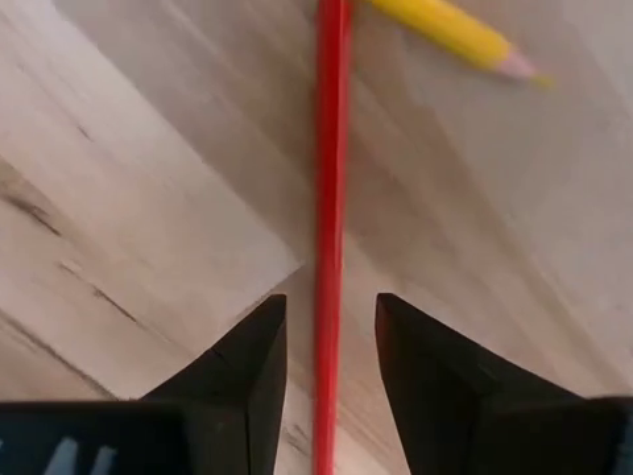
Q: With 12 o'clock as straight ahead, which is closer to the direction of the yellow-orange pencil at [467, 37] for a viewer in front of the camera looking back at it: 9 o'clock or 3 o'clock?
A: 9 o'clock
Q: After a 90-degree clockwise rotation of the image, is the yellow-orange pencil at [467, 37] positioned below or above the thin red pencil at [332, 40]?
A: below
